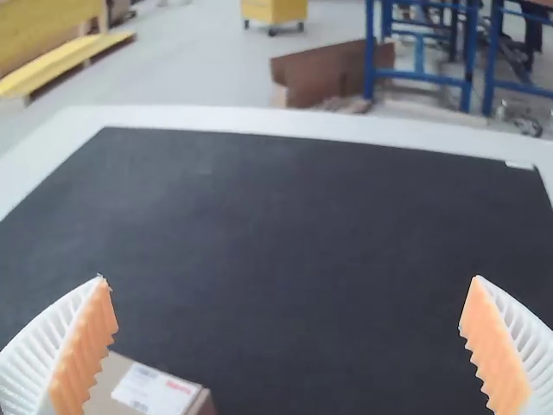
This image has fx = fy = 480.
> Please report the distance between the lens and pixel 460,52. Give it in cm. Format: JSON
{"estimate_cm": 439.4}
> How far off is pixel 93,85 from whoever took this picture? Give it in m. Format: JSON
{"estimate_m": 4.001}
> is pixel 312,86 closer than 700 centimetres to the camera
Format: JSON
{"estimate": true}
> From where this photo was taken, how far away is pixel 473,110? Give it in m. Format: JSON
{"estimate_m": 3.086}
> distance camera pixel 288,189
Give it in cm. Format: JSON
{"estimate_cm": 81.6}
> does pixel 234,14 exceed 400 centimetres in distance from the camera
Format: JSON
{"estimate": true}
